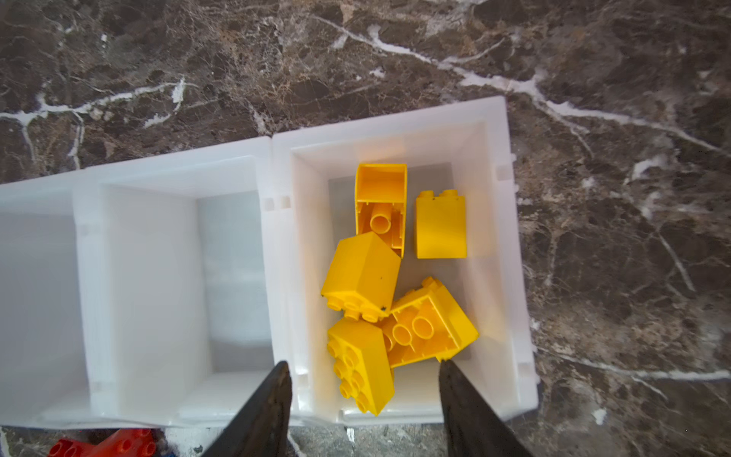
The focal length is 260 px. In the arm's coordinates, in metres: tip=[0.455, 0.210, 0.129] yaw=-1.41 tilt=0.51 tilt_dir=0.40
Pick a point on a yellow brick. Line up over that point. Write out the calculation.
Yellow brick: pixel (440, 221)
Spot straight below the gripper: (377, 321)
Offset right in the image ≈ 0.041 m
Offset up in the image ≈ 0.058 m
Image right, in the arm's axes = (cos(yaw), sin(yaw)) = (cos(-1.41), sin(-1.41)) = (0.160, -0.987)
Image up, in the arm's axes = (-sin(yaw), cos(yaw)) = (0.987, 0.160)
Move = offset right · image right + offset up · image up = 0.041 · (0.160, -0.987) + 0.058 · (0.987, 0.160) = (0.064, -0.031) m
New position = tip + move = (0.455, 0.210) + (0.064, -0.031) = (0.519, 0.179) m
Length of the move = √(0.064² + (-0.031)²) = 0.071 m
Lined up to begin with (within 0.02 m)? 0.071 ≥ 0.02, so no
